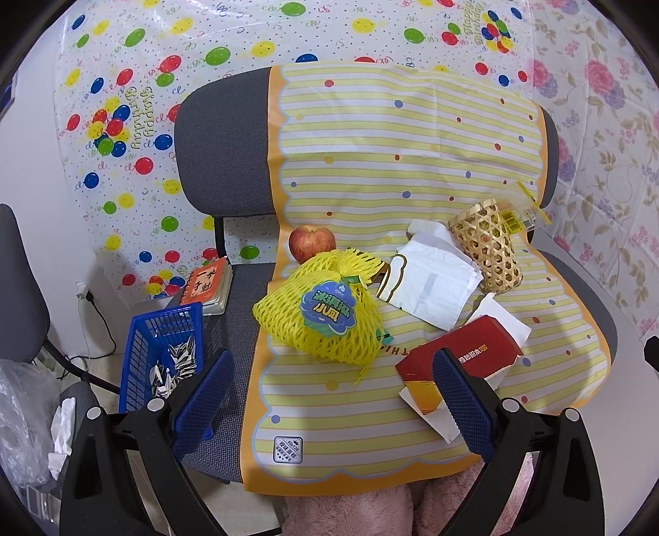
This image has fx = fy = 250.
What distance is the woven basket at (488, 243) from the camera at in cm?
31 cm

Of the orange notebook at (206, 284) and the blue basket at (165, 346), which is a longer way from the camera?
the orange notebook

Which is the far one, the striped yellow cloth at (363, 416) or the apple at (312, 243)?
the apple

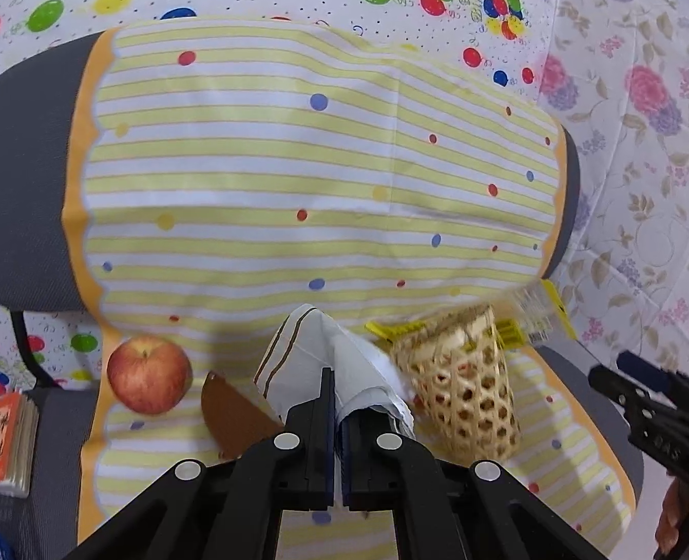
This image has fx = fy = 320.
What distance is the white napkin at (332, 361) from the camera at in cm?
12 cm

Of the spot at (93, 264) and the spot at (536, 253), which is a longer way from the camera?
the spot at (536, 253)

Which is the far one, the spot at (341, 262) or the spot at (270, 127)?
the spot at (341, 262)

